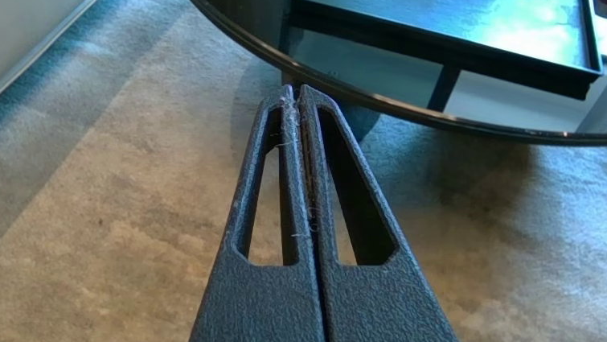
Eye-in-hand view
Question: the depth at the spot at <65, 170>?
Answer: roughly 39.4 inches

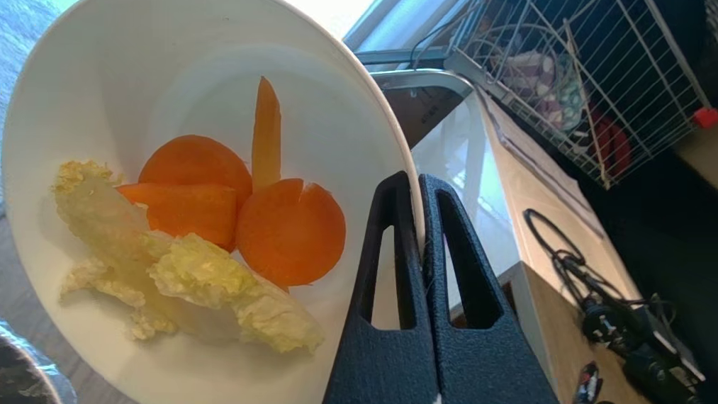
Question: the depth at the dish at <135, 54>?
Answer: roughly 5.5 inches

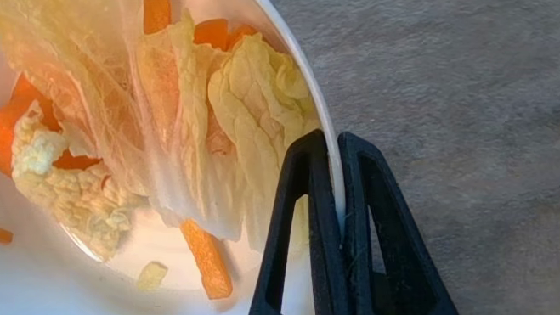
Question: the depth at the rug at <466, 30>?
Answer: roughly 26.7 inches

